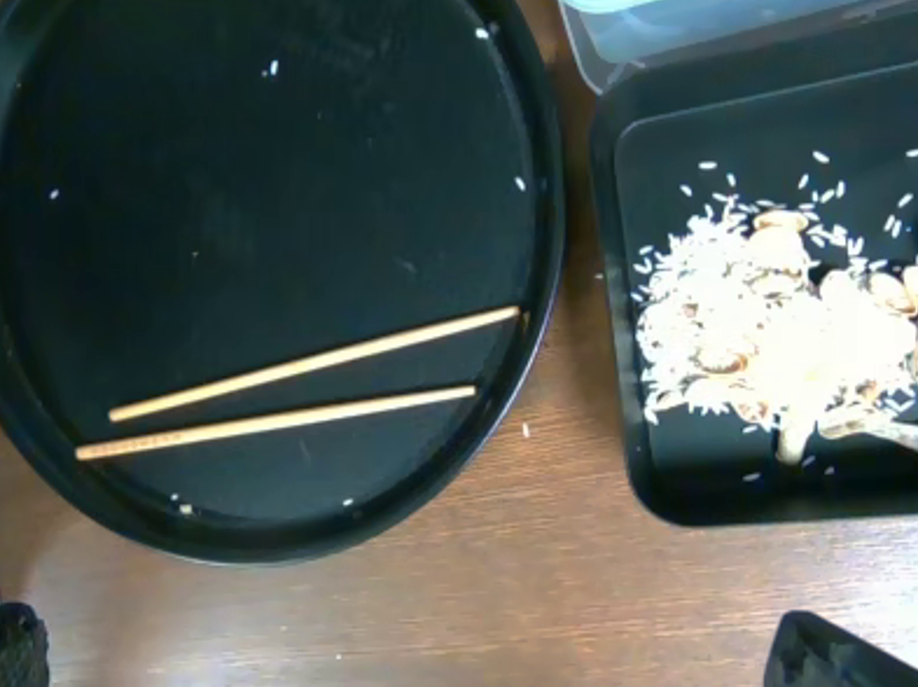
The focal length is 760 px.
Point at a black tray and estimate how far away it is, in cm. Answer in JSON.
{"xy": [842, 92], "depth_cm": 31.7}
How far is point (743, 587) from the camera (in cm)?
34.4
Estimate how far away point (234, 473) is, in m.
0.42
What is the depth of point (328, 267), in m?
0.39
